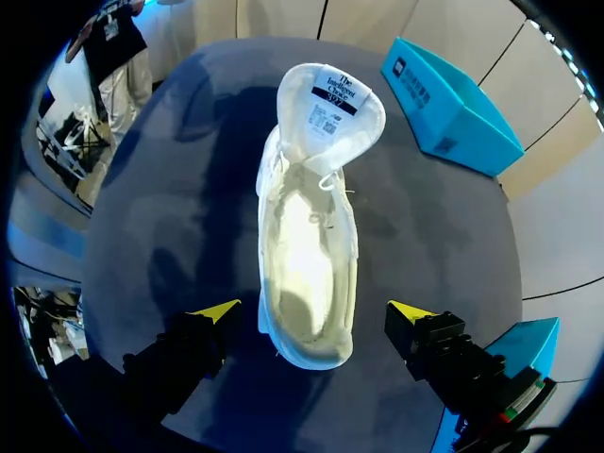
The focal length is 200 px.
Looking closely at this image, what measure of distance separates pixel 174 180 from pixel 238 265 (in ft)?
0.552

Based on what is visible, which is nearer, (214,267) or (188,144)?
(214,267)

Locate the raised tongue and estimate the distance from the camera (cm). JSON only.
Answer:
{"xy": [330, 99], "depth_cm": 11.8}

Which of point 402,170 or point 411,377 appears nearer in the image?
point 411,377

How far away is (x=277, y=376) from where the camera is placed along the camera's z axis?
0.609ft

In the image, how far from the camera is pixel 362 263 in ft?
0.802

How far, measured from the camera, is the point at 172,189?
23.1 cm

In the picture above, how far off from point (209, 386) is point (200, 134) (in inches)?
14.84

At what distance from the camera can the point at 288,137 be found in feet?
0.457

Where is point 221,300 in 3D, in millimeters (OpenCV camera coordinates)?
(-109, 79, 203)

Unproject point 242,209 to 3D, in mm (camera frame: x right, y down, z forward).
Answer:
(-93, -29, 240)

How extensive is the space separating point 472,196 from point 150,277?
59.3 cm

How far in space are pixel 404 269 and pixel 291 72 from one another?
259mm

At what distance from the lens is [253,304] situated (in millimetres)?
208

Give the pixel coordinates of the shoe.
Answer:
(311,245)

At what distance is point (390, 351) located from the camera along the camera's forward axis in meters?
0.214

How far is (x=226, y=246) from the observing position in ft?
0.731

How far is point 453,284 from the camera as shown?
0.846 ft
